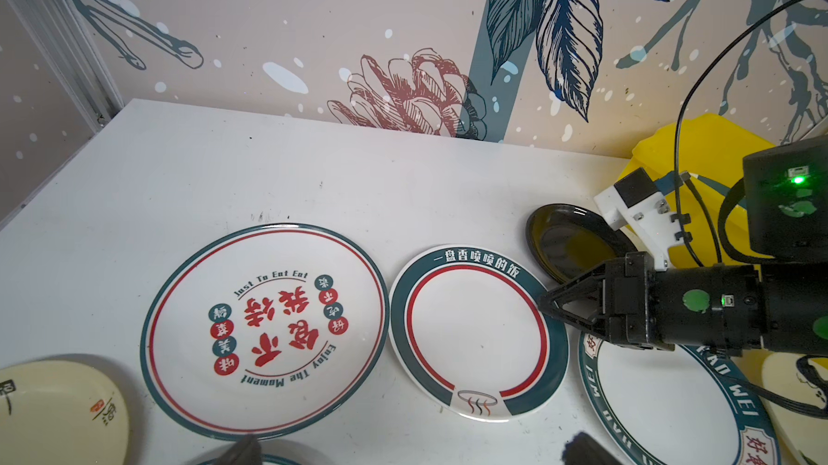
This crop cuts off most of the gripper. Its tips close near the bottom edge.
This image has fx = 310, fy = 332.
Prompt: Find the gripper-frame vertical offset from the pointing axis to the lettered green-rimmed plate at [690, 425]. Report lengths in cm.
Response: down by 16.5 centimeters

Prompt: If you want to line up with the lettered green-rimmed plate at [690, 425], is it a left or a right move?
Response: right

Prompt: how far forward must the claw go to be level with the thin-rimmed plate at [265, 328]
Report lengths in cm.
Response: roughly 17.2 centimeters

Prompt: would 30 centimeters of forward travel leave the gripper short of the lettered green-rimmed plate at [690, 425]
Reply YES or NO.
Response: NO

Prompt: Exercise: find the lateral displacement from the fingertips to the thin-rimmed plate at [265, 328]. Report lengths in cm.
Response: left by 13.1 centimeters

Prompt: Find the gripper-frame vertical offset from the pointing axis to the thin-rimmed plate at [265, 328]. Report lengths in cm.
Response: down by 8.3 centimeters

